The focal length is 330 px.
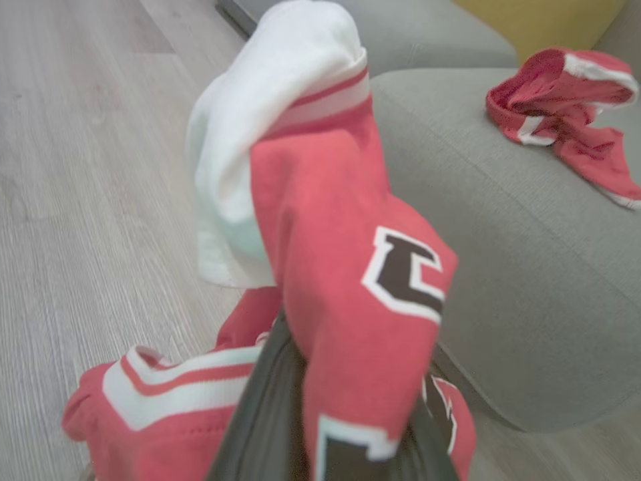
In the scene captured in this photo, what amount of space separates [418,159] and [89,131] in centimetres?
70.3

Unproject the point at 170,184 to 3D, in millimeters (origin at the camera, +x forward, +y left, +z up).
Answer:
(680, 305, 114)

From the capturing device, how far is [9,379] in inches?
16.38

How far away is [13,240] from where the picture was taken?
0.527 metres

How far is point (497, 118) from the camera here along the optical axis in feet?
1.295

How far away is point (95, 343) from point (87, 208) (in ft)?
0.848

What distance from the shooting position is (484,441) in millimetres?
506

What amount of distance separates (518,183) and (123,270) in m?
0.585

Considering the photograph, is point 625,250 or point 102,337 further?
point 102,337

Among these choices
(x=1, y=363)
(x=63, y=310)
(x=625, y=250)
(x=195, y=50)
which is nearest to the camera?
(x=625, y=250)

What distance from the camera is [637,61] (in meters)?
0.926

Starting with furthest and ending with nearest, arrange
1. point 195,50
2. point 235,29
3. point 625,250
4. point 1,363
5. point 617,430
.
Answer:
point 235,29 > point 195,50 > point 617,430 > point 1,363 > point 625,250

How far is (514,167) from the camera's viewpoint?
1.208 feet

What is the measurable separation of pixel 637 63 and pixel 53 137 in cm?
163.0

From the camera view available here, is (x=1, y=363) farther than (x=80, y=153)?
No

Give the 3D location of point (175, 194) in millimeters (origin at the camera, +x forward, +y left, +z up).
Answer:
(665, 288, 92)

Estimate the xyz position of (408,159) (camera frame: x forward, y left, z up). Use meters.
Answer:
(0.427, -0.117, 0.108)

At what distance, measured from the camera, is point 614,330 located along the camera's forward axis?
0.306 metres

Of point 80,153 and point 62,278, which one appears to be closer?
point 62,278

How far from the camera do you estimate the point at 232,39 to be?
118.7 cm

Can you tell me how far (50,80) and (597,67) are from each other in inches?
42.44

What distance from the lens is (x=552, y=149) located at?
388 mm

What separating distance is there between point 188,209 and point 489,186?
21.15 inches
